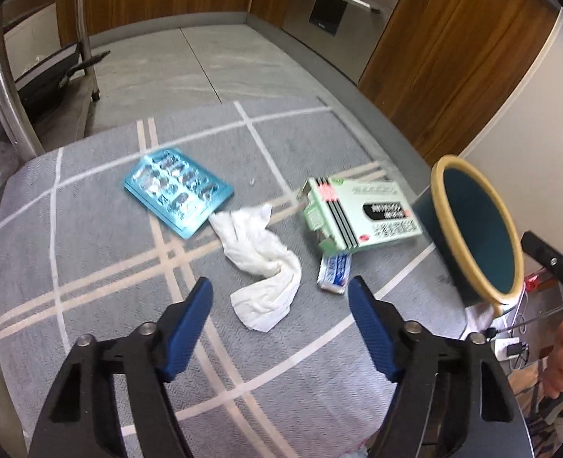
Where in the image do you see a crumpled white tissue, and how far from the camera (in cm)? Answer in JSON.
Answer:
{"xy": [262, 267], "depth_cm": 18.0}

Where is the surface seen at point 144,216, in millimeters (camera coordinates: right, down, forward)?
(-122, -10, 187)

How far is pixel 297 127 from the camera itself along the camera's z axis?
0.936 ft

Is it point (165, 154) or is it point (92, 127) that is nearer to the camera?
point (165, 154)

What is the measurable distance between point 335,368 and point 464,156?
0.481 m

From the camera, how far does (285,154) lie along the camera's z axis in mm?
258

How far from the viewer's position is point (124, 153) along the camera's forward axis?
210 millimetres

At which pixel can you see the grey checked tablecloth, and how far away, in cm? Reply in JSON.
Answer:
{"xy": [91, 271], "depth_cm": 15.1}

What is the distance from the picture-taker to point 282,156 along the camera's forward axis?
256mm

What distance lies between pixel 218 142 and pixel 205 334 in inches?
7.73

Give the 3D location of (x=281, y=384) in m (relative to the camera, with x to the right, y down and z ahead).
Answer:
(0.000, 0.116, 0.150)

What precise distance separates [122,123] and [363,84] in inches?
30.01

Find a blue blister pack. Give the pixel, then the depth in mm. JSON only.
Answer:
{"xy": [178, 196], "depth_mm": 197}

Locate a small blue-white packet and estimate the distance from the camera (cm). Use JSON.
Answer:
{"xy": [333, 274], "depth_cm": 19.0}

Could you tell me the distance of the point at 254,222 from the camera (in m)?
0.196

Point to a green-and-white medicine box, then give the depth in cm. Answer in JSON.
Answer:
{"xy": [361, 217], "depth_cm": 19.9}

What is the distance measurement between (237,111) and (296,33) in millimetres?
913

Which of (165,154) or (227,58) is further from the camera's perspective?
(227,58)

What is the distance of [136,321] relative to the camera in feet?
0.482

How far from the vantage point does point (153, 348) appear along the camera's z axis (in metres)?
0.064

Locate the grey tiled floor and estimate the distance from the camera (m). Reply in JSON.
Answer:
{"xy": [206, 66], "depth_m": 0.734}

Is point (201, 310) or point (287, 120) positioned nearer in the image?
point (201, 310)

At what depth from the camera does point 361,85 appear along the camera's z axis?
2.166 ft
